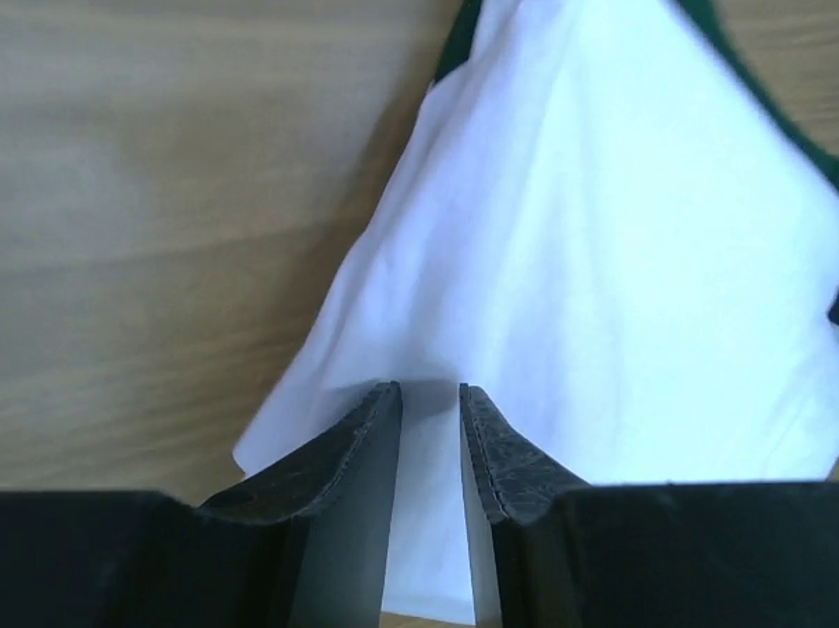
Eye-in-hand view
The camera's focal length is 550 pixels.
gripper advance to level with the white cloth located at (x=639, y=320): 4.2 centimetres
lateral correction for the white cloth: right
